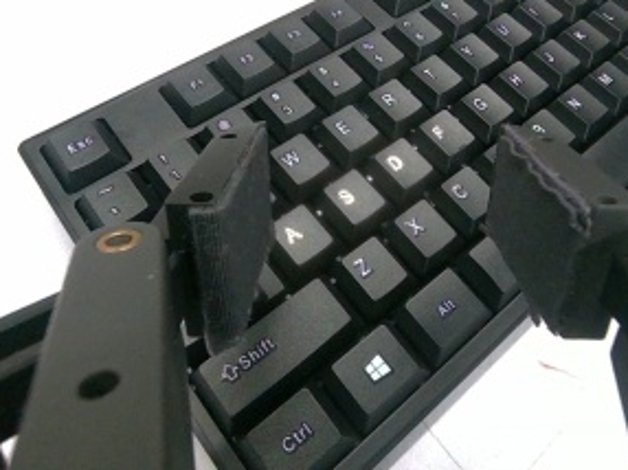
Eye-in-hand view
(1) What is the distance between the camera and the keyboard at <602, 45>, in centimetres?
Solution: 17.3 centimetres
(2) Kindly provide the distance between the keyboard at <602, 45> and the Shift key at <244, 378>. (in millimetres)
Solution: 166 millimetres
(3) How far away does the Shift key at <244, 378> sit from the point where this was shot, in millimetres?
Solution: 109 millimetres
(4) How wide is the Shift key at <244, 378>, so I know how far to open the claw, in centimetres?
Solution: 1.7 centimetres
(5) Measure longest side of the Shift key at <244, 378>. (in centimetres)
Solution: 3.8 centimetres
